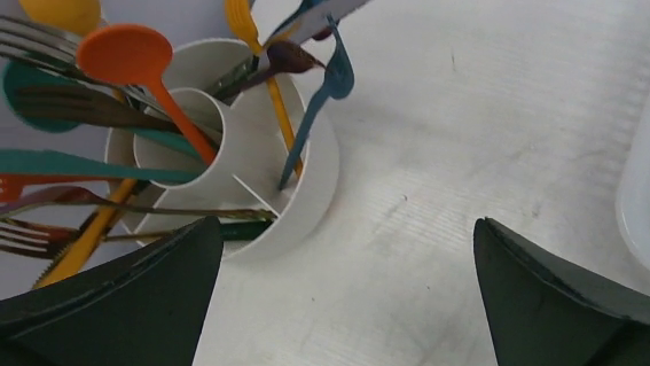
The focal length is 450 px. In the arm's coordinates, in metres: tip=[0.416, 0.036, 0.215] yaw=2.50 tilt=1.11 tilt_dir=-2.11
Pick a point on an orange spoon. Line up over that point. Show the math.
Orange spoon: at (120, 54)
Spot straight below the gripper: (414, 252)
Gap right in the image ≈ -0.119 m
Gap up in the image ≈ 0.084 m
Image right, in the arm's axes = (cos(yaw), sin(yaw)) = (cos(2.50), sin(2.50)) = (-0.801, 0.598)
Image up, in the arm's axes = (-sin(yaw), cos(yaw)) = (-0.598, -0.801)
Move = gap right * image right + gap up * image up = -0.119 * (-0.801, 0.598) + 0.084 * (-0.598, -0.801) = (0.045, -0.138) m
Target = tip + move = (0.416, 0.036) + (0.045, -0.138) = (0.461, -0.102) m
Distance to move = sqrt(0.045^2 + (-0.138)^2) = 0.145 m
Lined up to begin with (within 0.02 m)? 0.145 >= 0.02, so no
